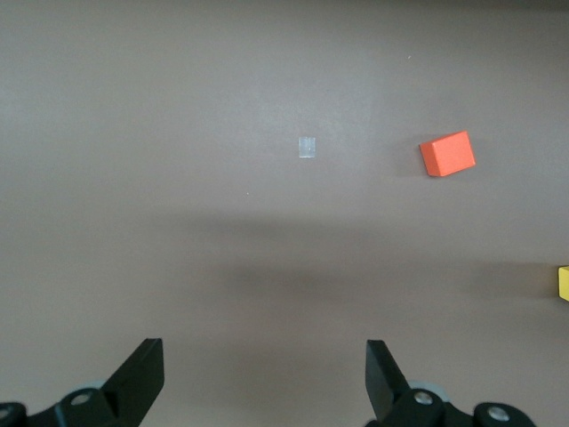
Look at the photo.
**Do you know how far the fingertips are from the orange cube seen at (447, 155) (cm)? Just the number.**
40.7

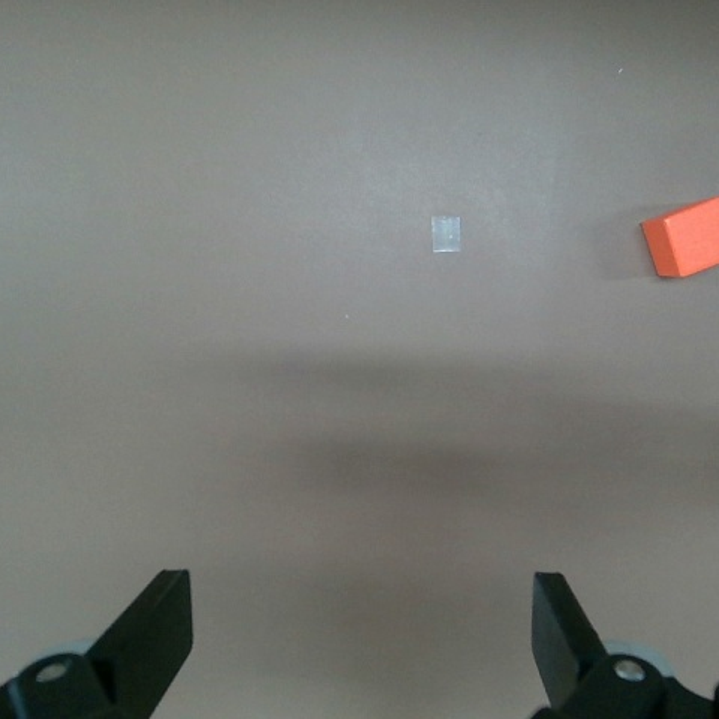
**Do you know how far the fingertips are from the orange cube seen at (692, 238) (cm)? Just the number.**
40.7

